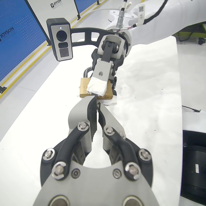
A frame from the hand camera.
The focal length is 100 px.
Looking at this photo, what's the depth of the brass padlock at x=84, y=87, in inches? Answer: About 5.2 in from the camera.
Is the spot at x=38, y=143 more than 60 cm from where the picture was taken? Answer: No
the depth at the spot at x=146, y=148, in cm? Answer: Its depth is about 25.6 cm.
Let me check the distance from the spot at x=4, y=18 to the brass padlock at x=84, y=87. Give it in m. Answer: It's about 2.366 m.
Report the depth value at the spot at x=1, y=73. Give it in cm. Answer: About 151.6 cm from the camera.
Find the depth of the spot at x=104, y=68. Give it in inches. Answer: 5.0 in, roughly.
